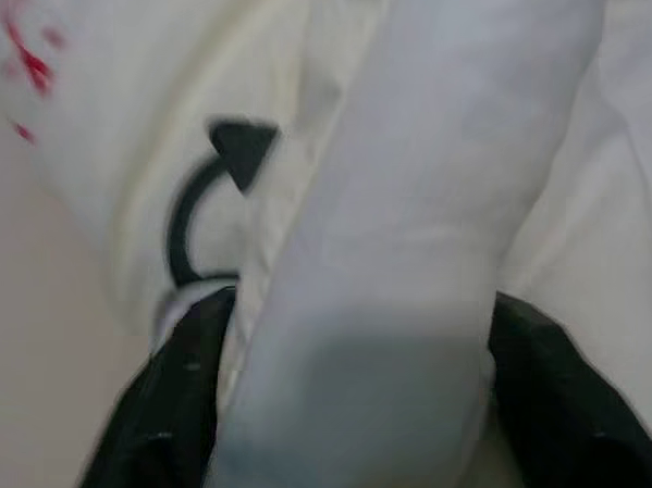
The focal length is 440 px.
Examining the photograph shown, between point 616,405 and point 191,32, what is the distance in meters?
0.12

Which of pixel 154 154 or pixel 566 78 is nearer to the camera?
pixel 566 78

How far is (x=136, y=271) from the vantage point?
12.8 cm

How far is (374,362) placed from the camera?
6.7cm

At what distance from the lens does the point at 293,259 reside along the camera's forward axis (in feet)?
0.23

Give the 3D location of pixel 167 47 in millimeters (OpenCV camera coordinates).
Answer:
(-42, -52, 116)

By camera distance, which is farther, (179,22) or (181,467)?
(179,22)

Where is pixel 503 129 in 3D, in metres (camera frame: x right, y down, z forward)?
(0.029, -0.019, 0.072)

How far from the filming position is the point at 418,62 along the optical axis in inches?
2.79

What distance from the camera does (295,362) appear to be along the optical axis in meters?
0.07

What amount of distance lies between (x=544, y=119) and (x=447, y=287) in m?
0.03

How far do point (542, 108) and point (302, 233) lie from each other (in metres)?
0.05

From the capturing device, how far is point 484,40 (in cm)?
7.0

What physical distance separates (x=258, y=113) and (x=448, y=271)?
0.06 m

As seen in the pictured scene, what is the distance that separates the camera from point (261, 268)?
77 millimetres

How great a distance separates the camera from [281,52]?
10.6 cm

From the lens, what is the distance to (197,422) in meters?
0.07

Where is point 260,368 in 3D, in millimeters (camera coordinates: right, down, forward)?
(-10, 20, 69)

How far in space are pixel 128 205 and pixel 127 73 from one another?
3.6 cm

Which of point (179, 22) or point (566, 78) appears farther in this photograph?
point (179, 22)

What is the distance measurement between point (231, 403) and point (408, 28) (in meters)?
0.07
